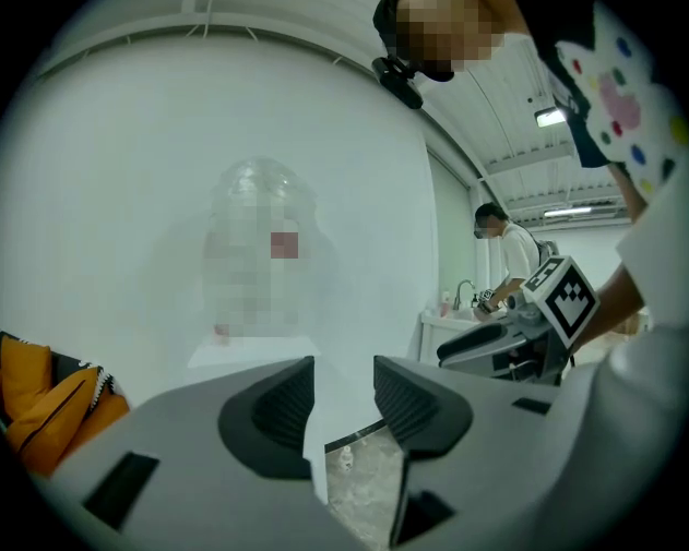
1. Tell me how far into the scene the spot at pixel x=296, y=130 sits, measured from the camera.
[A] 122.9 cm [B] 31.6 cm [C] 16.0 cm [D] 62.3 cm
[D] 62.3 cm
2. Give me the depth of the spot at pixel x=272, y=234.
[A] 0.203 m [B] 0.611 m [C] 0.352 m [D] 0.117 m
[C] 0.352 m
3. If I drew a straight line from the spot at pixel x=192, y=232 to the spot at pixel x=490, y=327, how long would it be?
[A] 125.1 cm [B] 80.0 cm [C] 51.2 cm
[B] 80.0 cm
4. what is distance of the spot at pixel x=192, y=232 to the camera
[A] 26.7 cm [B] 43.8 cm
[B] 43.8 cm
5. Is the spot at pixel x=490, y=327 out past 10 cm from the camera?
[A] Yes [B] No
[A] Yes
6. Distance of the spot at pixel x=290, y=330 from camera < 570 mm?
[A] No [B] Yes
[B] Yes
